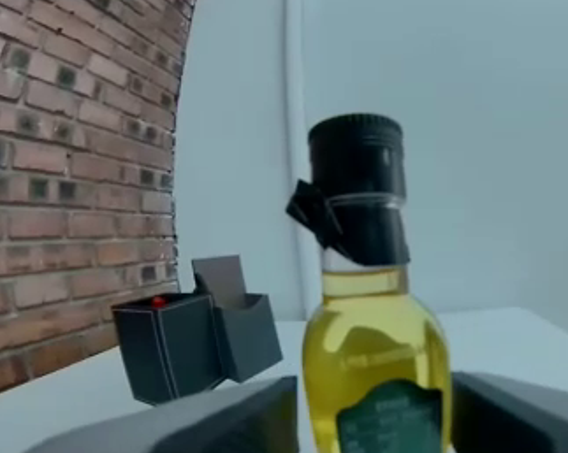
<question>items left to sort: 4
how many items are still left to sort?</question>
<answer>4 items</answer>
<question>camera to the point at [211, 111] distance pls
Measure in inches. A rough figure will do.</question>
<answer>28 inches</answer>
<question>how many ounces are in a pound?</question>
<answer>16 ounces</answer>
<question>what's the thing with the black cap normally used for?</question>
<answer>holding and pouring liquid</answer>
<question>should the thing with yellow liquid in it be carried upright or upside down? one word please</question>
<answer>upright</answer>
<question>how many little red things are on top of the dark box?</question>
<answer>just one</answer>
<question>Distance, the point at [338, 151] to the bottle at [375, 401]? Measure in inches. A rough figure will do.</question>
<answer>3 inches</answer>
